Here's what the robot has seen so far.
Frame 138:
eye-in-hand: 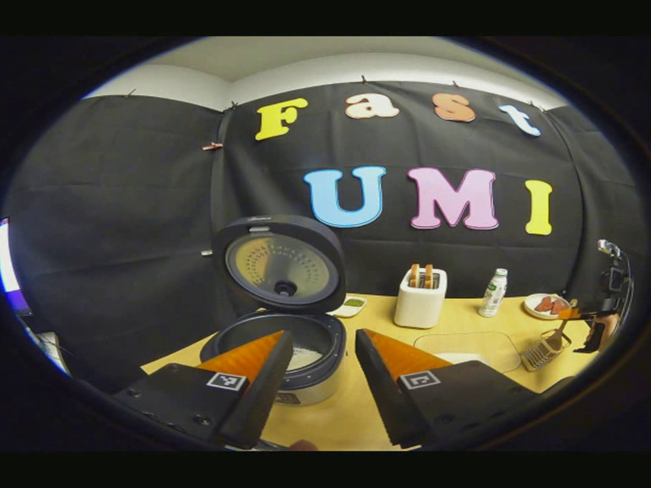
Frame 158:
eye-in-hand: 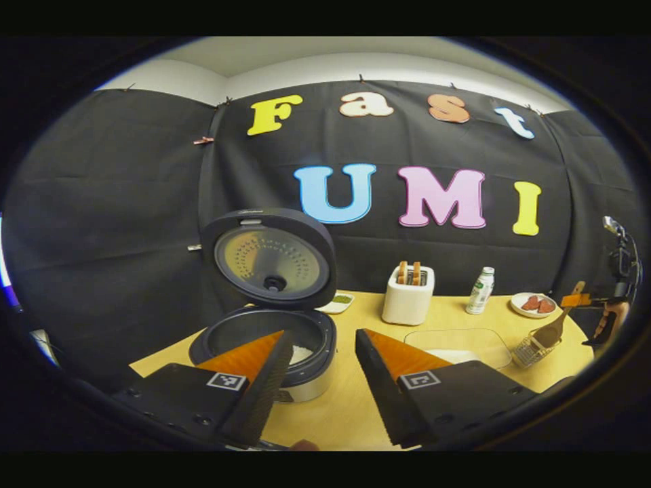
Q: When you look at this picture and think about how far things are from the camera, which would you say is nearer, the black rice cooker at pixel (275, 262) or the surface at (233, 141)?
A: The black rice cooker at pixel (275, 262)
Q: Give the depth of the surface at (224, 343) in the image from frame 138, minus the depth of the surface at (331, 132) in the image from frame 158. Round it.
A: -46 centimeters
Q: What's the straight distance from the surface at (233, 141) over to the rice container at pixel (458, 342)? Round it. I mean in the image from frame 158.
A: 124 centimeters
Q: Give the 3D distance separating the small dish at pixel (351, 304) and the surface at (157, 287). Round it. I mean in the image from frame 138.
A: 88 centimeters
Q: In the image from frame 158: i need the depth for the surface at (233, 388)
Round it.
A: 6 centimeters
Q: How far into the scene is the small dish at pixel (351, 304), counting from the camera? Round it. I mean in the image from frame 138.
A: 75 centimeters
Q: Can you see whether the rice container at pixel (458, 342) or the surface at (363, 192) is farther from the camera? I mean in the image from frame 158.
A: The surface at (363, 192)
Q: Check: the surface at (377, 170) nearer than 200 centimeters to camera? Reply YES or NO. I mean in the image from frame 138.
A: YES
